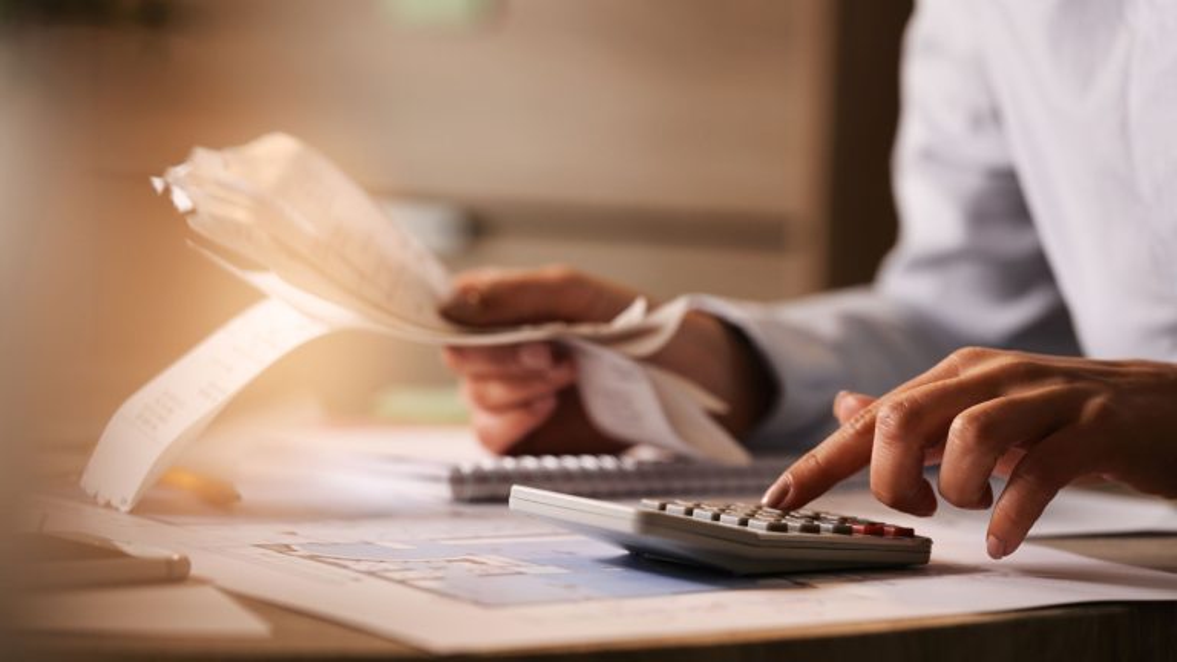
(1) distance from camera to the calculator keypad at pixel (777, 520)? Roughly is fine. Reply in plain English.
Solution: Measured from the camera, the calculator keypad at pixel (777, 520) is 86 centimeters away.
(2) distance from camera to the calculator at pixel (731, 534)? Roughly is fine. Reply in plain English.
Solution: Measured from the camera, the calculator at pixel (731, 534) is 83 centimeters away.
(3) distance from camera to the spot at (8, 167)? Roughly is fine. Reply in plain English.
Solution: Measured from the camera, the spot at (8, 167) is 64 centimeters away.
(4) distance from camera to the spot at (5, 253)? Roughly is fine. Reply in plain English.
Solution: Measured from the camera, the spot at (5, 253) is 62 centimeters away.
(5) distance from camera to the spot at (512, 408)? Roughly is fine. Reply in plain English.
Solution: Measured from the camera, the spot at (512, 408) is 125 centimeters away.
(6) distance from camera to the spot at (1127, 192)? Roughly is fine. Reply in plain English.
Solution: Measured from the camera, the spot at (1127, 192) is 124 centimeters away.
